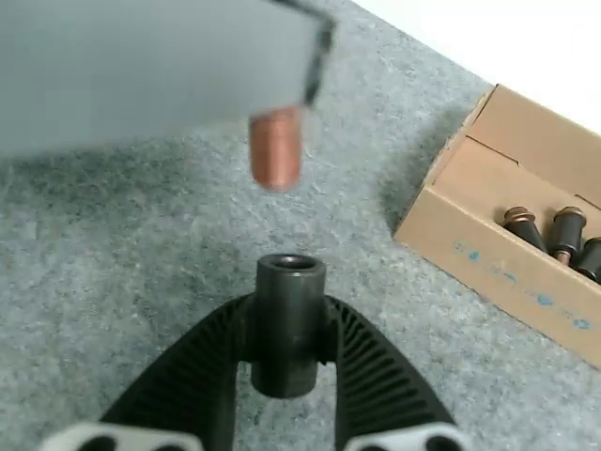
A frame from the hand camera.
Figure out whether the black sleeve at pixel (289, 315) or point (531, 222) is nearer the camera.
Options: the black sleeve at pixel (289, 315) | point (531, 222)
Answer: the black sleeve at pixel (289, 315)
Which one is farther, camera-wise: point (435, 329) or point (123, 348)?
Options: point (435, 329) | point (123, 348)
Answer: point (435, 329)
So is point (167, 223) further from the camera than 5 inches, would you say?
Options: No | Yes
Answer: Yes
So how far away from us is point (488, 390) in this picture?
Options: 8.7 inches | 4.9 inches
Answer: 8.7 inches
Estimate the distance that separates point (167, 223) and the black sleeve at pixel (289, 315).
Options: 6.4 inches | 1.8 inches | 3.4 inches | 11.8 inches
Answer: 6.4 inches
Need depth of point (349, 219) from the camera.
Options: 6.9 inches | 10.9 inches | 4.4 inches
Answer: 10.9 inches
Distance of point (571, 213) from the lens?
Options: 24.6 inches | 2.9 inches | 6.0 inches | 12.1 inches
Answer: 12.1 inches
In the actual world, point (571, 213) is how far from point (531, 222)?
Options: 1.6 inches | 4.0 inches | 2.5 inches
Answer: 1.6 inches
